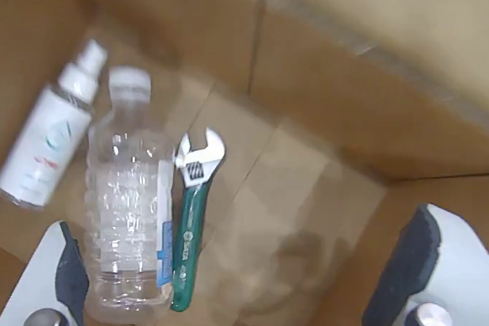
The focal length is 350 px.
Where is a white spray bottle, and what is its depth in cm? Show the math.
Pixel: (56, 125)
Endpoints: (15, 204), (99, 45)
Apparent size = √((99 − 15)² + (204 − 45)²) = 180 px
True size ≈ 13.7 cm
Distance from the camera = focal length × true size / apparent size = 350 × 13.7 / 180 = 26.6 cm
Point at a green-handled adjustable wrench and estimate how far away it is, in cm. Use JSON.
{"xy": [198, 165], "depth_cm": 28.1}
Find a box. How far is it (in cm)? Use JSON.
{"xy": [391, 30], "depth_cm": 12.4}
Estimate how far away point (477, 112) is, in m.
0.132
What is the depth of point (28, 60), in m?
0.240
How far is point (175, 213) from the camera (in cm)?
28.8
